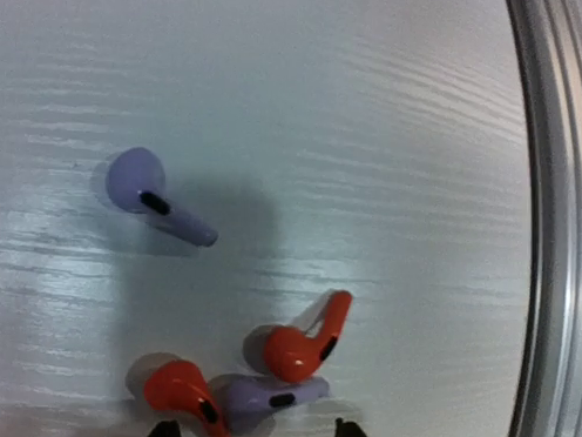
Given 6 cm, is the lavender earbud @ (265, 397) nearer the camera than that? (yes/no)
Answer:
No
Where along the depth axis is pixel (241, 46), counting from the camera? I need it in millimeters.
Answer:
About 113 mm.
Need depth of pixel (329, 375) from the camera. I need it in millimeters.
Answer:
I'd estimate 116 mm.
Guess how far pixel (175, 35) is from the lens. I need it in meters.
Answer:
Looks like 0.106 m.
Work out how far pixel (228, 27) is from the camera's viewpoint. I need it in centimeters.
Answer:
11.3 cm or so.
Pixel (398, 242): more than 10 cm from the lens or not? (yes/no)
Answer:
Yes
